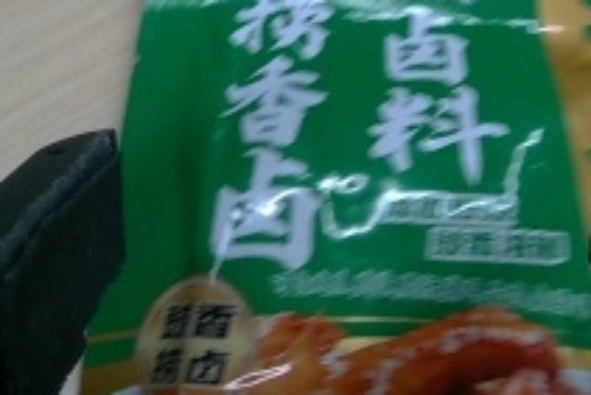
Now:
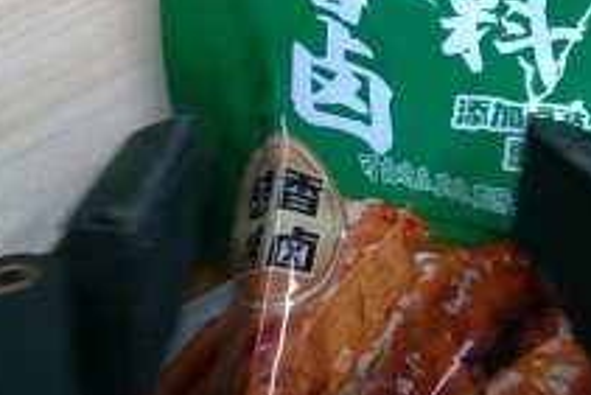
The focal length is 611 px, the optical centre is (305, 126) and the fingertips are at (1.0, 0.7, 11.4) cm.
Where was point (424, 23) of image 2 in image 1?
[354, 133]
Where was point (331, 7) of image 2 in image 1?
[265, 136]
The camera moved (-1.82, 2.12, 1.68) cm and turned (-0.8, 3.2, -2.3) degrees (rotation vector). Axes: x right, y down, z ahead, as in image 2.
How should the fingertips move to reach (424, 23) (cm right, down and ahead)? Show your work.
In image 1: (354, 133)
Lens distortion: small
Corrected for the turn = (354, 133) rotated by (0.8, -3.2, 2.3) degrees = (320, 126)
Parallax in x = 320 - 424 = -104 px
Pixels from centre = 320 - 305 = 15 px
Depth = (focal length · move right - pixels from centre · move ahead) / parallax = (611 · (-1.82) - 15 · 1.68) / (-104) = (-1112.02 - 25.2) / (-104) = -1137.22 / (-104) = 10.9 cm
Right of the camera = (x - centre x) · depth / focal length = (424 - 305) · 10.9 / 611 = 2.1 cm
Down from the camera = (y - centre y) · depth / focal length = (23 - 126) · 10.9 / 611 = -1.8 cm
From the fingertips = (right, down, depth) - fingertips = (2.1, -1.8, 10.9) - (1.0, 0.7, 11.4) = (1.1, -2.5, -0.5) cm
Would the fingertips close on that exact spot? no
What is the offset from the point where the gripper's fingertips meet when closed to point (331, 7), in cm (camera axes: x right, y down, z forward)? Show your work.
In image 1: (265, 136)
Lens distortion: small
Corrected for the turn = (265, 136) rotated by (0.8, -3.2, 2.3) degrees = (230, 125)
Parallax in y = 125 - 7 = 118 px
Pixels from centre = 125 - 126 = -1 px
Depth = (focal length · move down - pixels from centre · move ahead) / parallax = (611 · 2.12 - (-1) · 1.68) / 118 = (1295.32 - (-1.68)) / 118 = 1297 / 118 = 11.0 cm
Right of the camera = (x - centre x) · depth / focal length = (331 - 305) · 11.0 / 611 = 0.5 cm
Down from the camera = (y - centre y) · depth / focal length = (7 - 126) · 11.0 / 611 = -2.1 cm
From the fingertips = (right, down, depth) - fingertips = (0.5, -2.1, 11.0) - (1.0, 0.7, 11.4) = (-0.5, -2.8, -0.4) cm
Would the fingertips close on that exact spot? no
